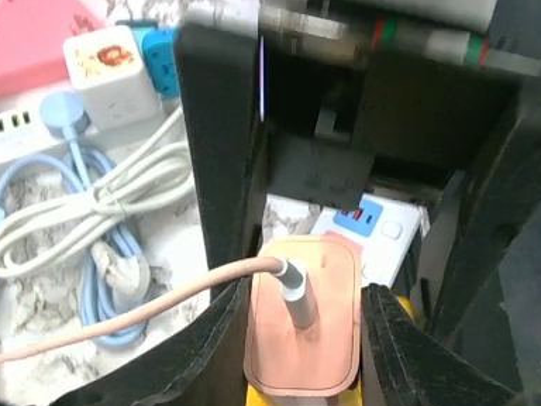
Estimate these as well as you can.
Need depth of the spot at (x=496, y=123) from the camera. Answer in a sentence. The depth of the spot at (x=496, y=123) is 15.1 centimeters.
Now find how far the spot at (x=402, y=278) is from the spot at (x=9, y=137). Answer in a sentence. The direct distance between the spot at (x=9, y=137) and the spot at (x=402, y=278) works out to 35.7 centimeters.
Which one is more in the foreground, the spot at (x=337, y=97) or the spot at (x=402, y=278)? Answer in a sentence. Of the two, the spot at (x=337, y=97) and the spot at (x=402, y=278), the one nearest the camera is the spot at (x=337, y=97).
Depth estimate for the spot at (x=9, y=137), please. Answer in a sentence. Along the camera's viewing axis, the spot at (x=9, y=137) is 49.9 centimeters out.
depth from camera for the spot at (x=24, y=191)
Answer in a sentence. The spot at (x=24, y=191) lies at roughly 51.1 centimeters from the camera.
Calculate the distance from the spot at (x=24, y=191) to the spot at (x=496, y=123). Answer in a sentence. Taking depth into account, the spot at (x=24, y=191) and the spot at (x=496, y=123) are 45.5 centimeters apart.
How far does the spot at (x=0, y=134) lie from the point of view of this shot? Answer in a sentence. The spot at (x=0, y=134) appears at a camera distance of 50.1 centimeters.
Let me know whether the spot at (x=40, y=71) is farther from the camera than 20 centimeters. yes
